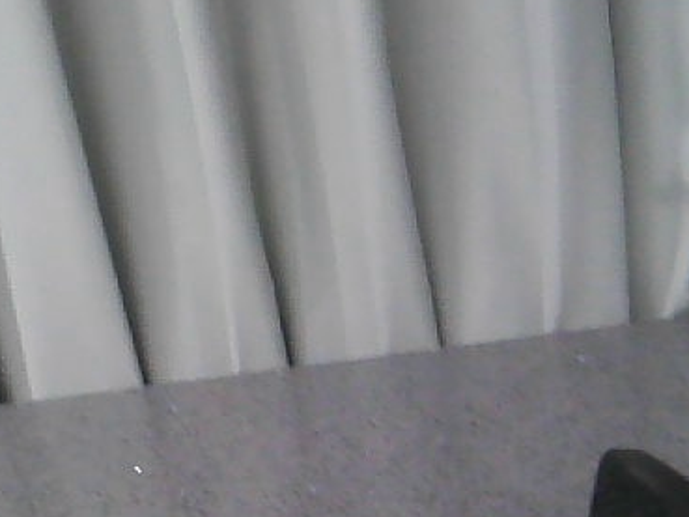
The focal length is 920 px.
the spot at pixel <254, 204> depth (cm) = 74
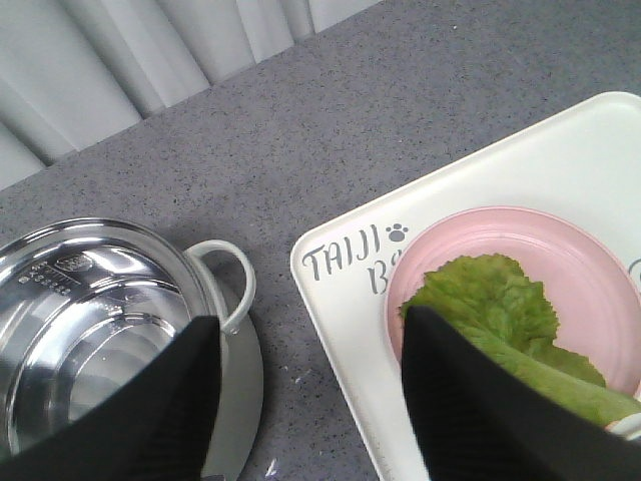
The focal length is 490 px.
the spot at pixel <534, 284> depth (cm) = 41
